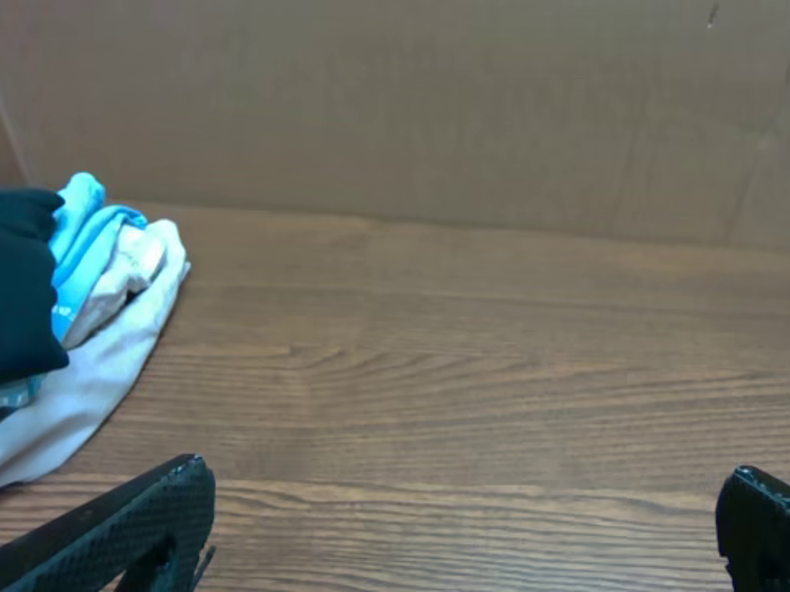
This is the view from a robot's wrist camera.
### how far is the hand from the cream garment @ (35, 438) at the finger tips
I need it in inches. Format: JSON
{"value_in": 11.1}

